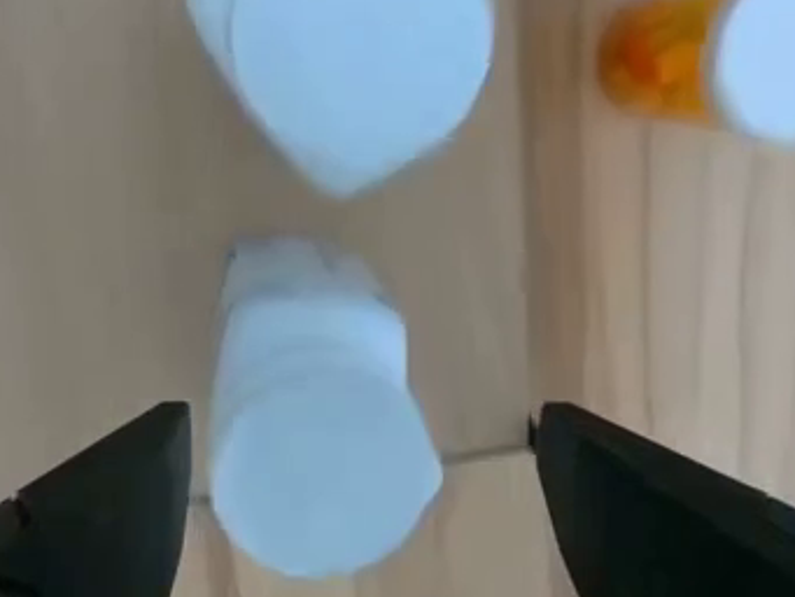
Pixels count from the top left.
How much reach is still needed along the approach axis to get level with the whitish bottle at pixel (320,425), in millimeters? 8 millimeters
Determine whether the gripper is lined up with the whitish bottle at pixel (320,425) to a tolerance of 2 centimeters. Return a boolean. true
